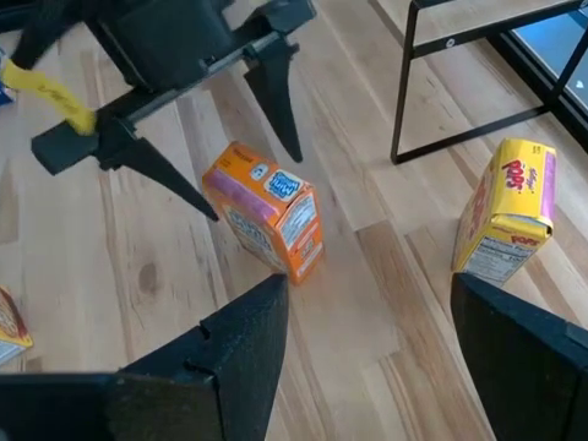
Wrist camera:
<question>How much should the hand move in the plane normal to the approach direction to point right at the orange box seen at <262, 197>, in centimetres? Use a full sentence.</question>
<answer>The in-plane displacement from the gripper axis to the orange box seen at <262, 197> amounts to 6.1 centimetres left and 2.4 centimetres down.</answer>
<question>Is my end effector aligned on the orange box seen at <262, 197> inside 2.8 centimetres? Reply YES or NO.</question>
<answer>NO</answer>
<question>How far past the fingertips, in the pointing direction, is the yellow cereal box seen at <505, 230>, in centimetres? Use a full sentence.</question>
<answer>The forward distance from the fingertips along the gripper's pointing direction to the yellow cereal box seen at <505, 230> is 14.9 centimetres.</answer>
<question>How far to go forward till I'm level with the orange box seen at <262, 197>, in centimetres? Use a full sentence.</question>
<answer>To be level with the orange box seen at <262, 197>, the gripper must still advance 16.2 centimetres.</answer>
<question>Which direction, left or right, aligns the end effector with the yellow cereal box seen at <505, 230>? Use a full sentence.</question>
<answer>In the photo, the yellow cereal box seen at <505, 230> is found to the right of the gripper.</answer>
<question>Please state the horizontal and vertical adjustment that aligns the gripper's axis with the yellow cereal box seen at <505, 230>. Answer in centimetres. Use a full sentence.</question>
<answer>The alignment correction needed for the yellow cereal box seen at <505, 230> in the end effector's frame is 10.1 centimetres right and 4.3 centimetres down.</answer>
